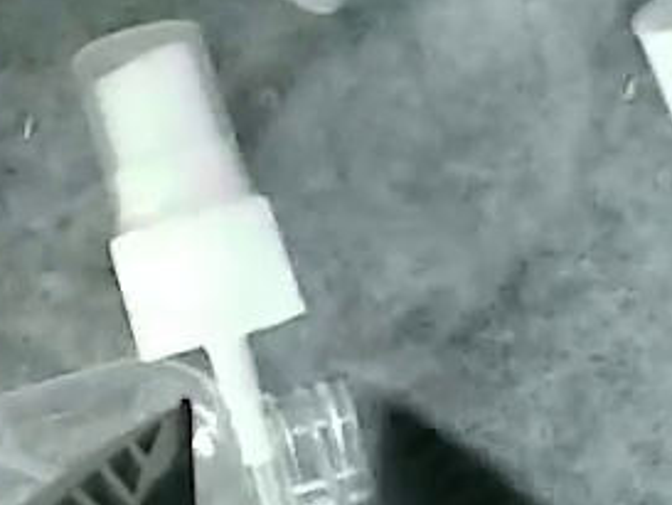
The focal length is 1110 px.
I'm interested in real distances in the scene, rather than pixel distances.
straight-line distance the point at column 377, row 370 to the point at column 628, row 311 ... 4.0cm
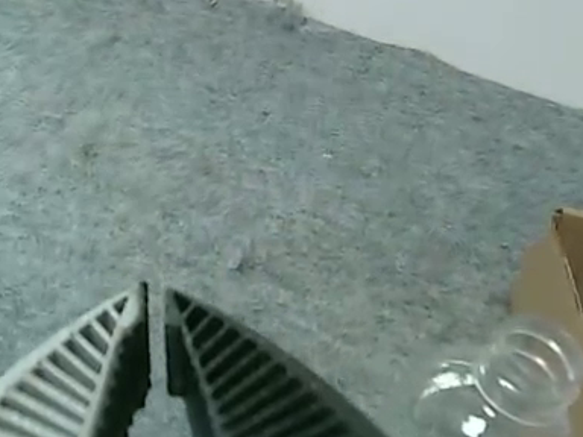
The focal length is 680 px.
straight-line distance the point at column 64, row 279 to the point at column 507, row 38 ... 38.4cm
